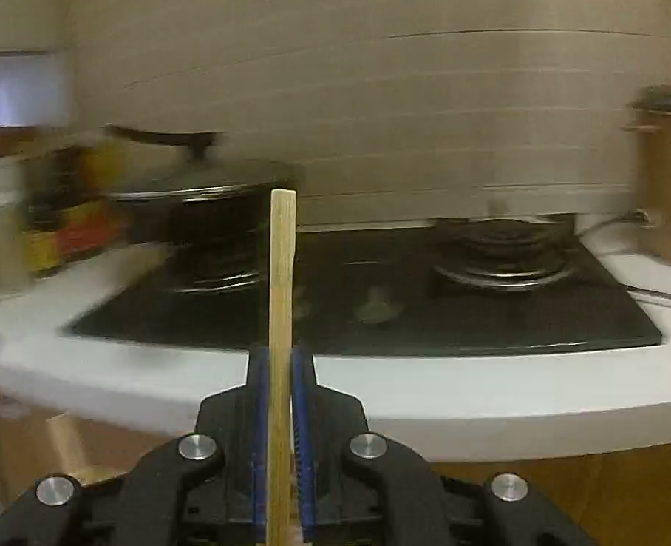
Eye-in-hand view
Depth reading at the black hob located at 430,300? -> 52.0 centimeters or so.
Which has the larger depth value, the surface at 457,164 or the surface at 178,290? -> The surface at 457,164, it's more distant.
What's nearer the camera in this picture, the surface at 397,381 or the wooden chopstick located at 281,285? -> the wooden chopstick located at 281,285
Which one's further back, the surface at 352,493 or the surface at 155,422? -> The surface at 155,422 is more distant.
Figure out the depth difference between the surface at 38,4 and the closer surface at 464,446 -> Roughly 41.1 centimeters farther from the camera.
